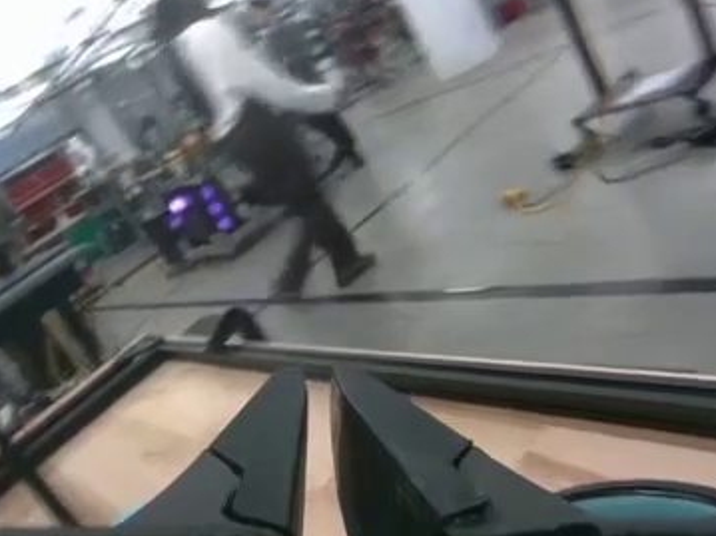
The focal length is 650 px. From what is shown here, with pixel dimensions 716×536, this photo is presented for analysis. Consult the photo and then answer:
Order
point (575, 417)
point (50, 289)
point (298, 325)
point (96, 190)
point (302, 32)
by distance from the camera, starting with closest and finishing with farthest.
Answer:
point (575, 417), point (50, 289), point (298, 325), point (96, 190), point (302, 32)

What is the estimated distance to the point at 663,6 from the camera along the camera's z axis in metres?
3.998

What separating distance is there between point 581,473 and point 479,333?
1.942 meters

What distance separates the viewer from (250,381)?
0.625 metres

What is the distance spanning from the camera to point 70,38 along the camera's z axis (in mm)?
4438

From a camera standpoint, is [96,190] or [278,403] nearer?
[278,403]

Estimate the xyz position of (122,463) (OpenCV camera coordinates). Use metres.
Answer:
(-0.226, 0.189, 0.594)

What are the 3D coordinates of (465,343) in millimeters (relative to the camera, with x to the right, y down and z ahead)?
(349, 255, 2247)

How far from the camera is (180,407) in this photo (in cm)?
65.0

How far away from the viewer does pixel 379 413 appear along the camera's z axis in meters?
0.086

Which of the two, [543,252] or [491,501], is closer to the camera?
[491,501]

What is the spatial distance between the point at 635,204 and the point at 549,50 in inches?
116.23

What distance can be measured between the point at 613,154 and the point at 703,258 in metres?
1.108

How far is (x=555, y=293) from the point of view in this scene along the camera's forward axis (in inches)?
88.89

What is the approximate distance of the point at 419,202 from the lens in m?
3.761

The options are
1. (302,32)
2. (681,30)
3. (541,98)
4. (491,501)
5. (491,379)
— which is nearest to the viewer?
(491,501)

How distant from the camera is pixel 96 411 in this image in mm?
747

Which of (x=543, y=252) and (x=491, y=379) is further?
(x=543, y=252)

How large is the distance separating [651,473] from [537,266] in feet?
7.284

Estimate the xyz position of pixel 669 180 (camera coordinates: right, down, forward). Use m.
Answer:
(1.133, -0.323, 2.600)

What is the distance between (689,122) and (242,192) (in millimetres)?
2935

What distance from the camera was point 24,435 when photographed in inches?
29.02

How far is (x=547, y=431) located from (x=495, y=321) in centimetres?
193.1
